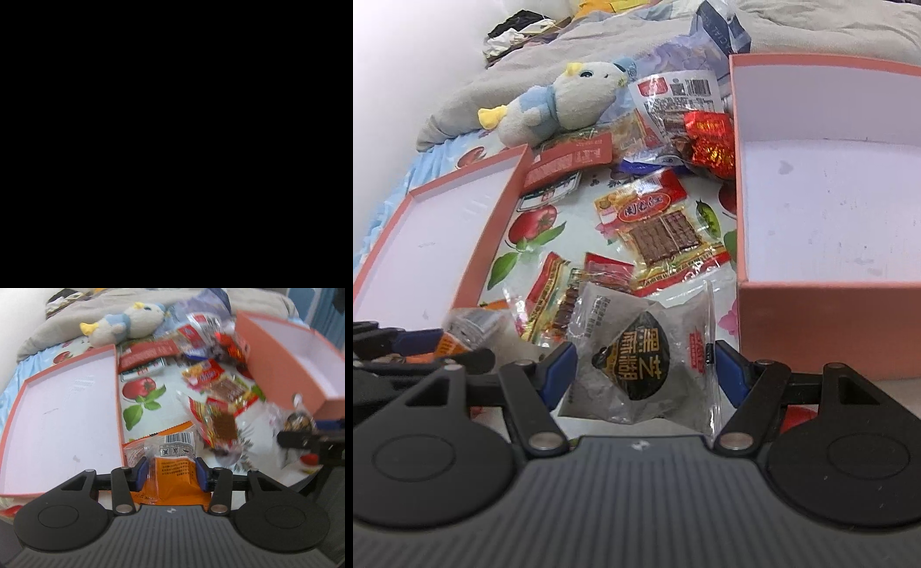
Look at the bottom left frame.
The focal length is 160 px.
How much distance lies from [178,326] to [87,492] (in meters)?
0.453

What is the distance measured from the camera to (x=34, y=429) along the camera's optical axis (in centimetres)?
25.6

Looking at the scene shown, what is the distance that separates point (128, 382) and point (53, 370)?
25.6 centimetres

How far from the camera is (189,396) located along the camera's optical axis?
0.294 metres

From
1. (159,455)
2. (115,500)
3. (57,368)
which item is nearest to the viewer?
(115,500)

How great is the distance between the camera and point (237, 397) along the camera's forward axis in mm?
290

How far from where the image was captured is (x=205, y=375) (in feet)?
1.059

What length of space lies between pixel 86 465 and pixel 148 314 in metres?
0.397

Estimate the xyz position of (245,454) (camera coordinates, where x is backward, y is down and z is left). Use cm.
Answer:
(-22.3, 4.9, -11.1)

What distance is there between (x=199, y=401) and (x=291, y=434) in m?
0.182

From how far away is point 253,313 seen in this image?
0.303 m

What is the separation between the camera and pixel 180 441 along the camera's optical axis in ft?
0.510

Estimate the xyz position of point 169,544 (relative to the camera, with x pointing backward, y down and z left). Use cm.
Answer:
(-4.1, 3.9, 0.1)

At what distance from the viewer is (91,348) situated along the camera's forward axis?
425 millimetres

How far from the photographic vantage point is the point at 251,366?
1.042ft

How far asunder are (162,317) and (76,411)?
0.342 m

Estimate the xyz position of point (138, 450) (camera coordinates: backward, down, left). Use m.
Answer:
(-0.158, 0.028, 0.034)

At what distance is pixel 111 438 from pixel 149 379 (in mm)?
149

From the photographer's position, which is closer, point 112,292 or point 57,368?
point 57,368

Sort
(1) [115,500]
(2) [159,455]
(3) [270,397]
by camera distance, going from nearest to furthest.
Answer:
(1) [115,500] < (2) [159,455] < (3) [270,397]

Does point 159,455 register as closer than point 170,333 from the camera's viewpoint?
Yes

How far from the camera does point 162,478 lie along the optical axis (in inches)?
5.27

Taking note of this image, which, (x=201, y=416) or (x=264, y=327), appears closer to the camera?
(x=201, y=416)
